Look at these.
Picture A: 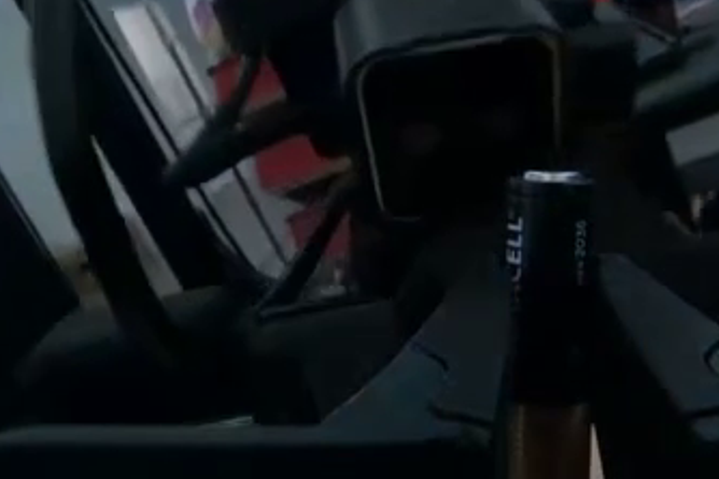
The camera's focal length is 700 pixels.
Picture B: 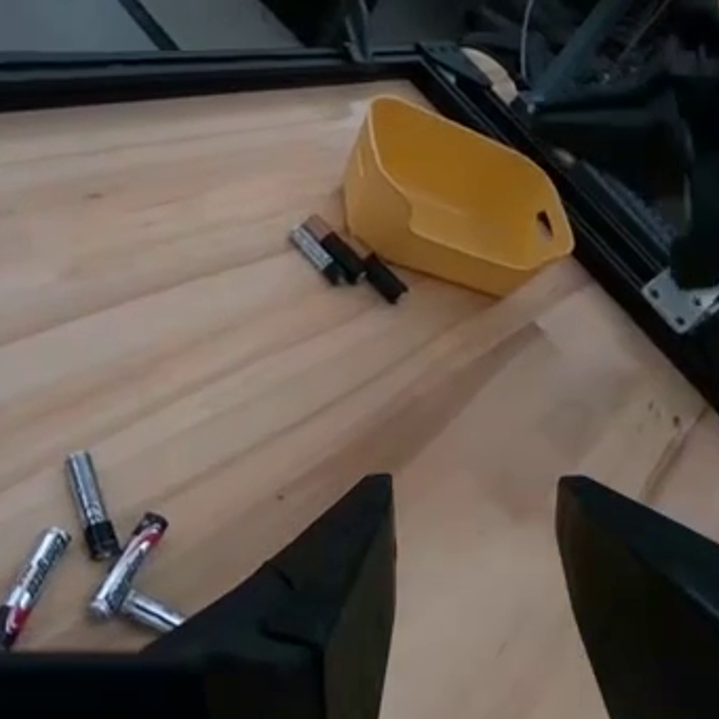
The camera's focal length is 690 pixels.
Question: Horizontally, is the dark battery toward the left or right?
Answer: left

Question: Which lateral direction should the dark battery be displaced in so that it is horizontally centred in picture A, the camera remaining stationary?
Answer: left

